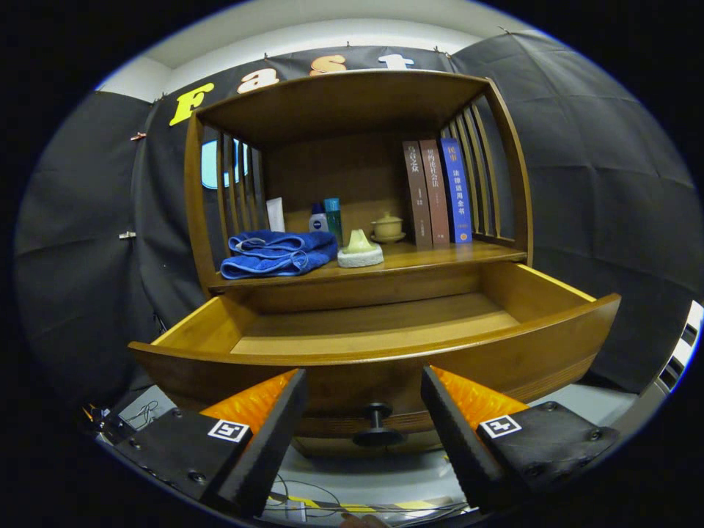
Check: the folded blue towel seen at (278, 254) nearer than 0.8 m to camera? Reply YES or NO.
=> YES
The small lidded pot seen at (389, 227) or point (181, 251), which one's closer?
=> The small lidded pot seen at (389, 227)
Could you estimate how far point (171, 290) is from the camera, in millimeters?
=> Roughly 1062 mm
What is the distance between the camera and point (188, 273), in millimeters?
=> Roughly 1065 mm
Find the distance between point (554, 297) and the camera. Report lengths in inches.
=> Roughly 9.1 in
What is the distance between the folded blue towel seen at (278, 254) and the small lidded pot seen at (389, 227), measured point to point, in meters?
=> Roughly 0.287 m
